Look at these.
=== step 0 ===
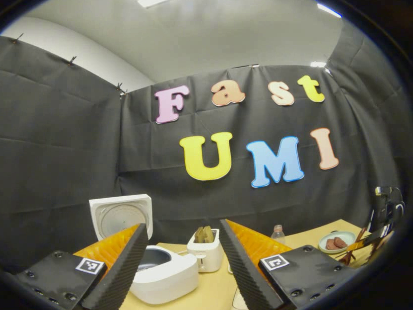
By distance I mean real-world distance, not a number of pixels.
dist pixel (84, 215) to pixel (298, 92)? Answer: 70.4 inches
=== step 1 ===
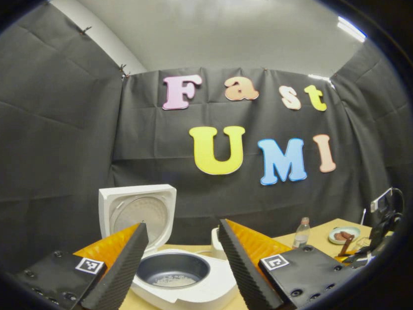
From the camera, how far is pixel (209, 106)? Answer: 40.2 inches
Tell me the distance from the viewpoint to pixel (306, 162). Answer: 36.1 inches
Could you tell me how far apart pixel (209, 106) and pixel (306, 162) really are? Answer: 30.7 inches
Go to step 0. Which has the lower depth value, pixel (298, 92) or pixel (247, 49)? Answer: pixel (298, 92)
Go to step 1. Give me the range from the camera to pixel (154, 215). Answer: 17.2 inches
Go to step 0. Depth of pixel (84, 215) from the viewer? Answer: 27.9 inches
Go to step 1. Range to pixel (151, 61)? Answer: 91.2 inches
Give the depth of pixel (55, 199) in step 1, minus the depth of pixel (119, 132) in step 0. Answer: -29.5 inches
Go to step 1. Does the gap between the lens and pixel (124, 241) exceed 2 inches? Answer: yes
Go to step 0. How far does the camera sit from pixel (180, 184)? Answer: 38.8 inches
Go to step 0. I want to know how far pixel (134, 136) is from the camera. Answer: 45.2 inches
